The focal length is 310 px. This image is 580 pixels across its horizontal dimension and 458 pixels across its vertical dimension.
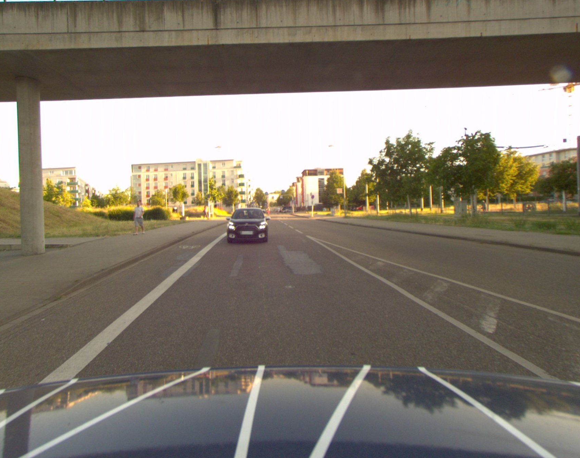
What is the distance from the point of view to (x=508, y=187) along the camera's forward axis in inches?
1959

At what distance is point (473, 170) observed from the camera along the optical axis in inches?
774

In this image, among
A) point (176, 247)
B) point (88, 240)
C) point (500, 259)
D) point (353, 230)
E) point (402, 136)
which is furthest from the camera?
point (402, 136)

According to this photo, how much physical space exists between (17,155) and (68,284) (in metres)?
5.68

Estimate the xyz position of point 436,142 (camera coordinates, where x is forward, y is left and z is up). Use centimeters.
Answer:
(2803, -1262, 756)

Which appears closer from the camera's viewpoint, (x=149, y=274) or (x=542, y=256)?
(x=149, y=274)

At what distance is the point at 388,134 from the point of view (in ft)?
94.4

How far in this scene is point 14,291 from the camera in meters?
5.64

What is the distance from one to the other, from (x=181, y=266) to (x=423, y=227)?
52.3ft

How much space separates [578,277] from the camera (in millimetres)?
7537

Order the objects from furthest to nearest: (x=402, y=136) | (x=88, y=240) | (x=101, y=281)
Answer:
(x=402, y=136) → (x=88, y=240) → (x=101, y=281)

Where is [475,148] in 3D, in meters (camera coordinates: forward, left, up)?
(21.01, -11.82, 5.20)

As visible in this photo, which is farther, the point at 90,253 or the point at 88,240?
the point at 88,240

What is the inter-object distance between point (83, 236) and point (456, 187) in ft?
74.4

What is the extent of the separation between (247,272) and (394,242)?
824 cm

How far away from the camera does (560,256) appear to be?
10.3 m

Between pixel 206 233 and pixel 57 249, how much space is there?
28.3 feet

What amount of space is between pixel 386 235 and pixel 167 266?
40.0 feet

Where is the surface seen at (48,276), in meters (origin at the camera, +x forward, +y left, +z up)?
(6.77, 5.57, -1.10)

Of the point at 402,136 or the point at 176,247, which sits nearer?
the point at 176,247

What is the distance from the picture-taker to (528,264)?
29.6 ft

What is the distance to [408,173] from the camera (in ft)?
91.4

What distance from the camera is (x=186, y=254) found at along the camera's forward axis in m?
10.6
